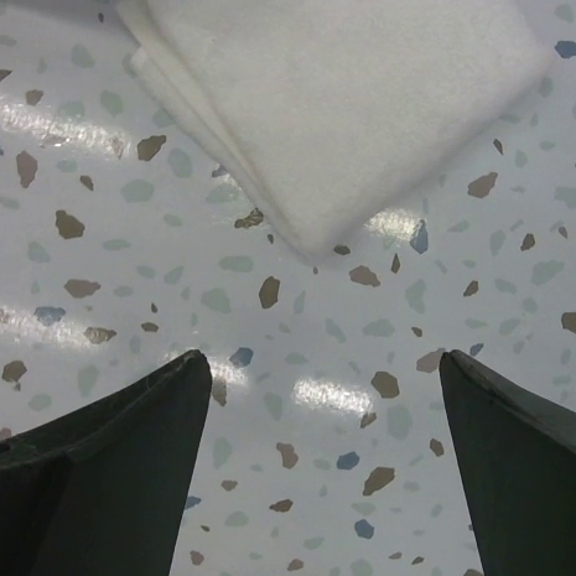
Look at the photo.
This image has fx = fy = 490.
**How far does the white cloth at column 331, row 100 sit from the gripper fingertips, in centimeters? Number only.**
17.5

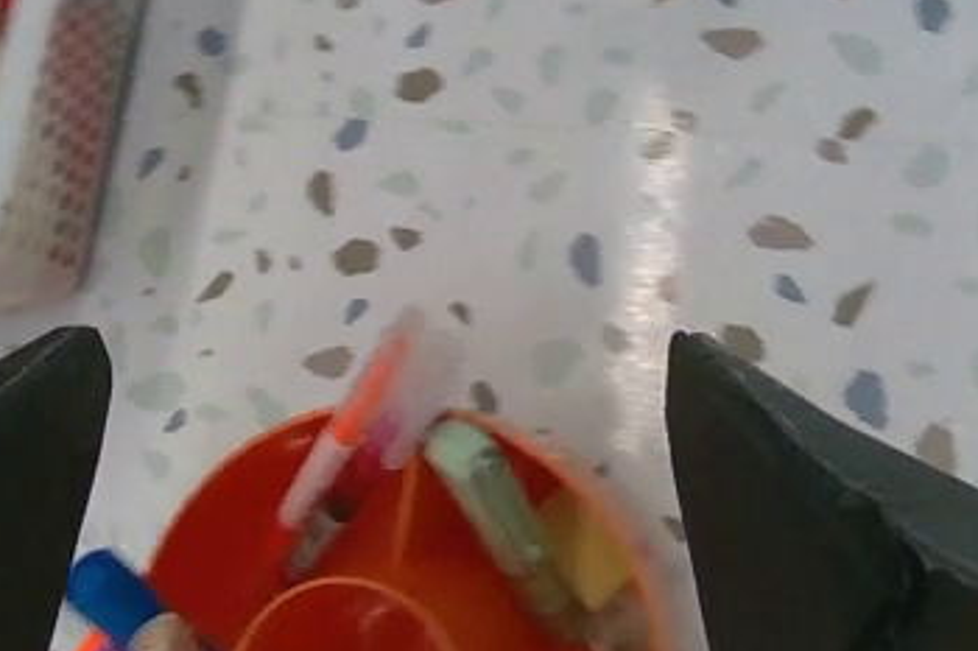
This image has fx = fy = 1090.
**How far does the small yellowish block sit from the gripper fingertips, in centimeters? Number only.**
19.0

